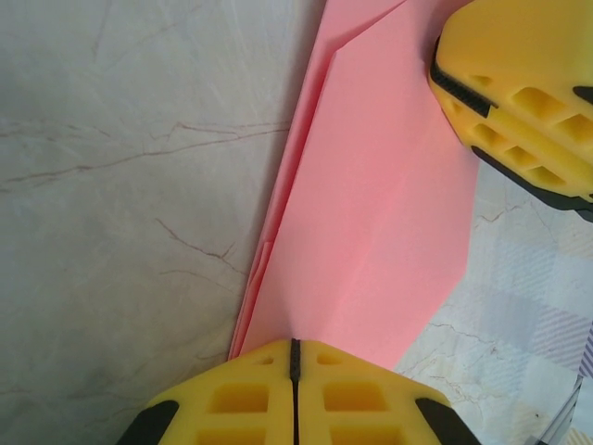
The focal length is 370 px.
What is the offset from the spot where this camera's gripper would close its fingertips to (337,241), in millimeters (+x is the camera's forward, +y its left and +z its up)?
(5, -12, 30)

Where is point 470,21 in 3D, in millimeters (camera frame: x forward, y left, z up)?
(93, -46, 52)

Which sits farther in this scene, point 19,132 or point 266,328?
point 266,328

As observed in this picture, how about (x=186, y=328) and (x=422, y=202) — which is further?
(x=422, y=202)

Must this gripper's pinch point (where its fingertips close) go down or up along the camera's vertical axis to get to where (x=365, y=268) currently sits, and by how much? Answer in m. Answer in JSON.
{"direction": "up", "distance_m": 0.022}

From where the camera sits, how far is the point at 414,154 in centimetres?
11.3

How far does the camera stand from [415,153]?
11.3 centimetres

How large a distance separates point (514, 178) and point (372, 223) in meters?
0.061

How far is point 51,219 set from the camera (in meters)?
0.054

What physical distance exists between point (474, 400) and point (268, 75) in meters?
0.225

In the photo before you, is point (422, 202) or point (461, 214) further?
point (461, 214)

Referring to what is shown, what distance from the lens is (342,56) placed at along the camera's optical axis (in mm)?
84

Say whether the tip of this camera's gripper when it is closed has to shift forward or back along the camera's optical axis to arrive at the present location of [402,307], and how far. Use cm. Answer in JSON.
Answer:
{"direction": "forward", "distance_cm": 3.7}

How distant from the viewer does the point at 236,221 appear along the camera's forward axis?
0.249ft

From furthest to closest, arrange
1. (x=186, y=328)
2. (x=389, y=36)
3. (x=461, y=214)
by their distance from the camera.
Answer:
(x=461, y=214)
(x=389, y=36)
(x=186, y=328)

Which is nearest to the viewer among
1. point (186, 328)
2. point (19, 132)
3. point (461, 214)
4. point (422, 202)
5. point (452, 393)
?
point (19, 132)

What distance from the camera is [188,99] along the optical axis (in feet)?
0.209

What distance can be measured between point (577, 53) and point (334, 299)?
0.079 meters

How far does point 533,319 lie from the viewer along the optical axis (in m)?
0.265

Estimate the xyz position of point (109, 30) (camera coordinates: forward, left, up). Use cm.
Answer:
(5.4, 2.7, 2.9)

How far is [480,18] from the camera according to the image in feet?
0.300

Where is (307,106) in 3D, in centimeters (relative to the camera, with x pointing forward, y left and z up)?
(8.1, -0.4, 2.6)

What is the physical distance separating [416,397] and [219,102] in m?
0.063

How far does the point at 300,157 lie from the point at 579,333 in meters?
0.513

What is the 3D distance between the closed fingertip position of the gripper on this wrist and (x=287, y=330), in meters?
0.008

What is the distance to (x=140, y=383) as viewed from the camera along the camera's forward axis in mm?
69

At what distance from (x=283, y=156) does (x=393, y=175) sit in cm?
4.2
